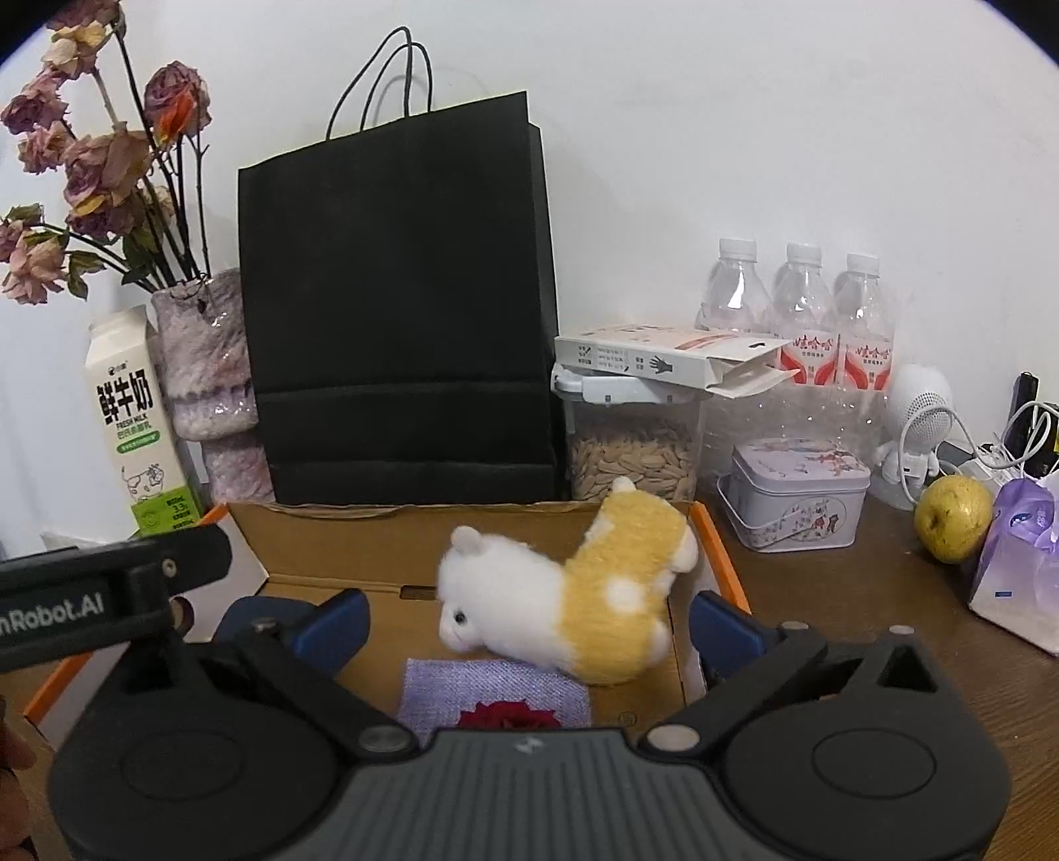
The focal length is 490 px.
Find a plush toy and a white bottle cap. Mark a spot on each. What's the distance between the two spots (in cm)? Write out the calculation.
Plush toy: pixel (590, 617), depth ≈ 21.7 cm
White bottle cap: pixel (733, 249), depth ≈ 34.7 cm
Difference across the image ≈ 28.6 cm
Depth difference = 34.7 − 21.7 = 13.0 cm
Total distance = √(difference across the image² + depth difference²) = √(28.6² + 13.0²) = 31.4 cm
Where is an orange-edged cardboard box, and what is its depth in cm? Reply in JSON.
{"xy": [314, 554], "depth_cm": 32.3}
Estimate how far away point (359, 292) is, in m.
0.325
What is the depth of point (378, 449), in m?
0.377
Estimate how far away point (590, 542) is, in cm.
24.3
